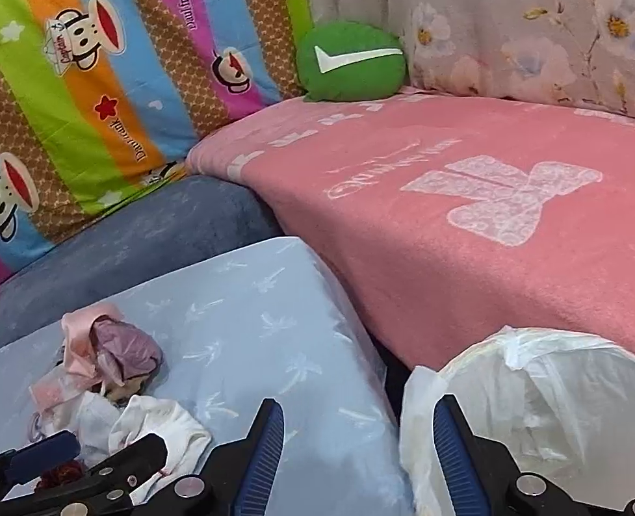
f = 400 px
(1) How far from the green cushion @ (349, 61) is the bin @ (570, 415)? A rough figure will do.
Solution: 117 cm
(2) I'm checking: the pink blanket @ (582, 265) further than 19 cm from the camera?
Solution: yes
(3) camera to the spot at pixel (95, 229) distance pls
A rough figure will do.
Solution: 100 cm
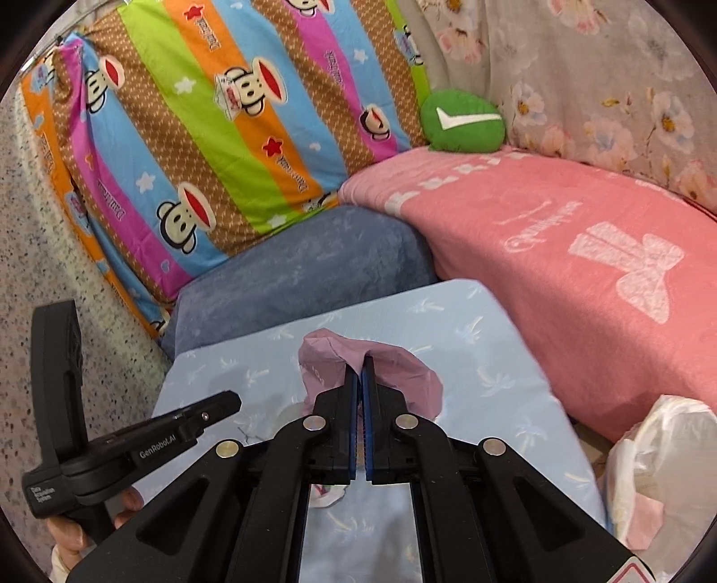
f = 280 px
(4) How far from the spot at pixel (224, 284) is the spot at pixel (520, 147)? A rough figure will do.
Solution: 121 cm
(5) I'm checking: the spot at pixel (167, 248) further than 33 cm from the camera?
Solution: yes
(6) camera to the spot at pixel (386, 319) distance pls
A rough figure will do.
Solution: 44 cm
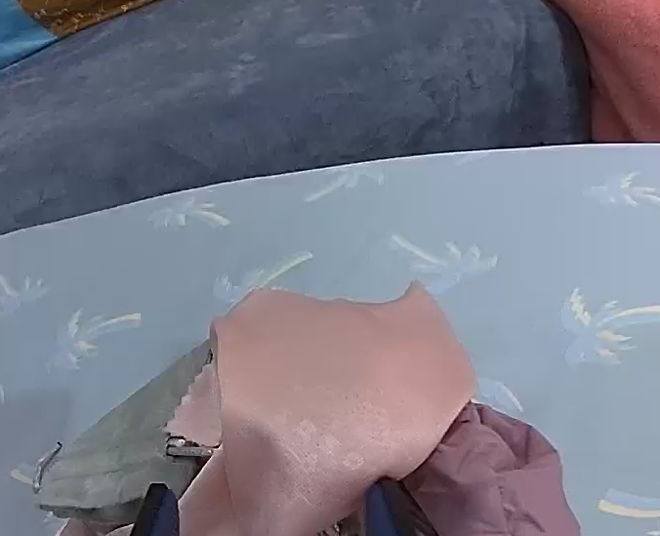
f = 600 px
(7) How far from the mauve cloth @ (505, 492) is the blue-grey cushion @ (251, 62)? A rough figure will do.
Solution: 50 cm
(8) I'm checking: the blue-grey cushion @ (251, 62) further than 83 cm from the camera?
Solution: no
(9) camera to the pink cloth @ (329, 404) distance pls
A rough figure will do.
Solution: 12 cm
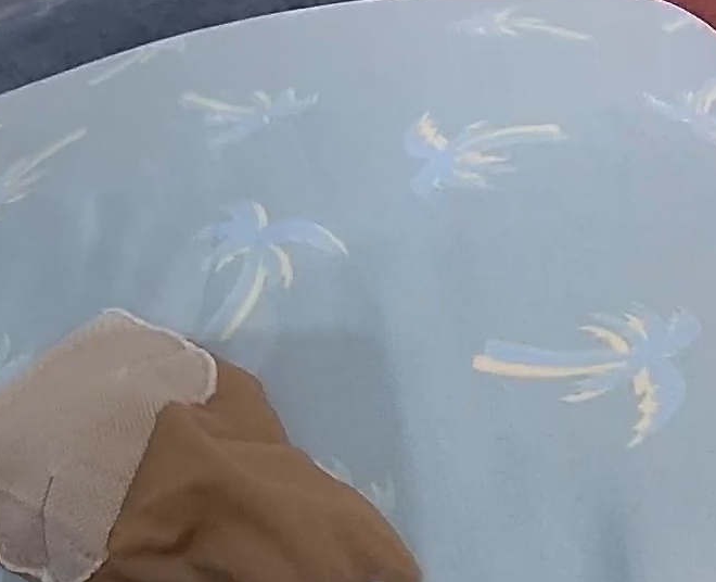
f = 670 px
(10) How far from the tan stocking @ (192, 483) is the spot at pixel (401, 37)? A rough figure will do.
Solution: 22 cm
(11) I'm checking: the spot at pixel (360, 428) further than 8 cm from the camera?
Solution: yes
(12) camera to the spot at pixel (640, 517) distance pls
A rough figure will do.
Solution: 12 cm
